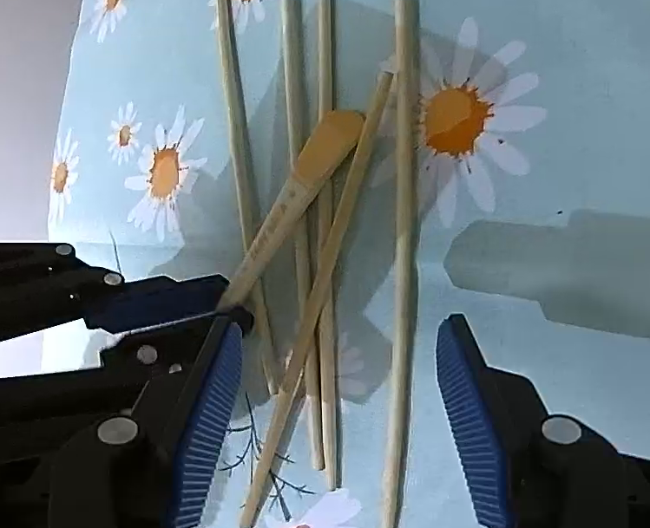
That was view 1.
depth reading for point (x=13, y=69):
1218 mm
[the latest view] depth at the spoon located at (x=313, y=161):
187 mm
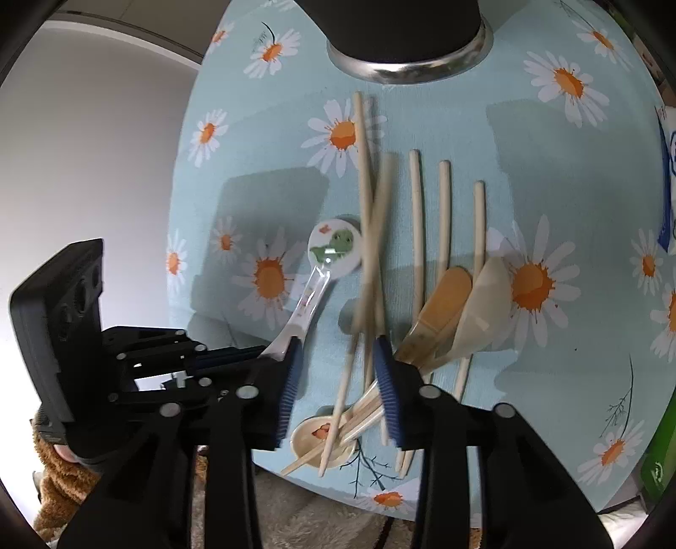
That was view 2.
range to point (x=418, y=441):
64 mm
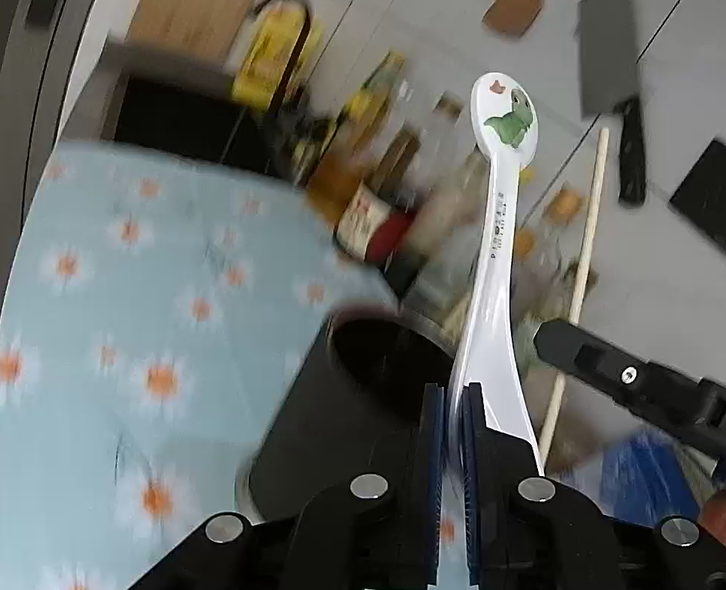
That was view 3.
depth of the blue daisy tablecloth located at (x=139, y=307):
402 mm
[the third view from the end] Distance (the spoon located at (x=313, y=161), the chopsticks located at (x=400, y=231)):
41 mm
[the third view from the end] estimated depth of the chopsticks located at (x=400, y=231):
174 mm
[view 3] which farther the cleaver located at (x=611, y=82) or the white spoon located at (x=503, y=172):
the cleaver
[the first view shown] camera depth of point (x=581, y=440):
73 mm
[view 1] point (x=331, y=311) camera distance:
192 mm
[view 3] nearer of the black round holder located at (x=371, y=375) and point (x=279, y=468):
point (x=279, y=468)
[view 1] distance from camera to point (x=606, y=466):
67 mm
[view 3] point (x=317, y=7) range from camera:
967 mm
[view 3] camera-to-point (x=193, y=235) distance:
528 mm
